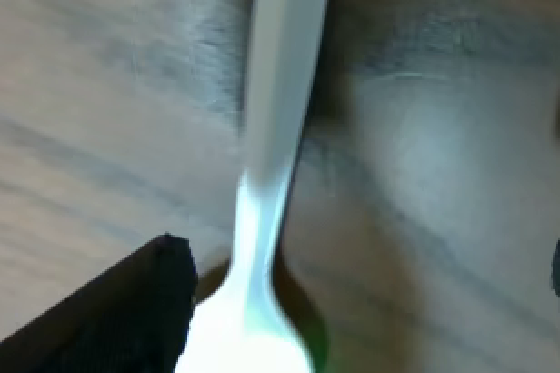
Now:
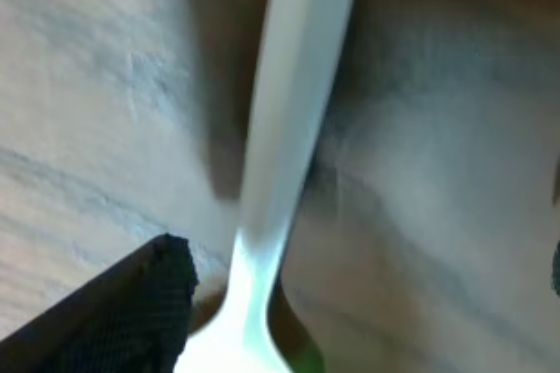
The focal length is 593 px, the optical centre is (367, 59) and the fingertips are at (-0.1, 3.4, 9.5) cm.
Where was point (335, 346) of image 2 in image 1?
[336, 310]
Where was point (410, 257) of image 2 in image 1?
[399, 226]
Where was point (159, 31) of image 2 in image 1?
[164, 21]
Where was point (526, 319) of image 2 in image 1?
[511, 282]
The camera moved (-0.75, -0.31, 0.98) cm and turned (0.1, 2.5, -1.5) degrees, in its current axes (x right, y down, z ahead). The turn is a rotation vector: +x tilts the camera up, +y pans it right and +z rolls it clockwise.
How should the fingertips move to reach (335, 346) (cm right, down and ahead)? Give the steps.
In image 1: (336, 310)
Lens distortion: small
Without the rotation = (336, 310) rotated by (-0.1, -2.5, 1.5) degrees = (303, 311)
Parallax in y = 311 − 346 = -35 px
Pixels from centre = 311 − 59 = 252 px
Depth = (focal length × move down − pixels from centre × move ahead) / parallax = (593 × (-0.31) − 252 × 0.98) / (-35) = (-183.83 − 246.96) / (-35) = -430.79 / (-35) = 12.3 cm
Right of the camera = (x − centre x) × depth / focal length = (335 − 367) × 12.3 / 593 = -0.7 cm
Down from the camera = (y − centre y) × depth / focal length = (346 − 59) × 12.3 / 593 = 6.0 cm
Offset = (right, down, depth) − fingertips = (-0.7, 6.0, 12.3) − (-0.1, 3.4, 9.5) = (-0.6, 2.6, 2.8) cm
Is that point where the fingertips would close? no
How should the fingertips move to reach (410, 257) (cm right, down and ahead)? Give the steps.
In image 1: (399, 226)
Lens distortion: small
Without the rotation = (399, 226) rotated by (-0.1, -2.5, 1.5) degrees = (369, 227)
Parallax in x = 369 − 410 = -41 px
Pixels from centre = 369 − 367 = 2 px
Depth = (focal length × move right − pixels from centre × move ahead) / parallax = (593 × (-0.75) − 2 × 0.98) / (-41) = (-444.75 − 1.96) / (-41) = -446.71 / (-41) = 10.9 cm
Right of the camera = (x − centre x) × depth / focal length = (410 − 367) × 10.9 / 593 = 0.8 cm
Down from the camera = (y − centre y) × depth / focal length = (257 − 59) × 10.9 / 593 = 3.6 cm
Offset = (right, down, depth) − fingertips = (0.8, 3.6, 10.9) − (-0.1, 3.4, 9.5) = (0.9, 0.2, 1.4) cm
Is that point where the fingertips would close? maybe
